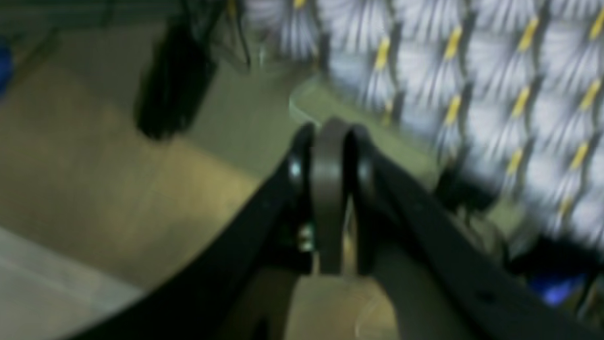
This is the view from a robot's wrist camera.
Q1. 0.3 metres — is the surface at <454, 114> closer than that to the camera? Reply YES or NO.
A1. YES

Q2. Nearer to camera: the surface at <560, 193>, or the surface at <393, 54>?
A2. the surface at <393, 54>

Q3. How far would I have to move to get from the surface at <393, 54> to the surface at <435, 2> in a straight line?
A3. 0.023 metres

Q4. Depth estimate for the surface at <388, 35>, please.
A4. 0.134 metres

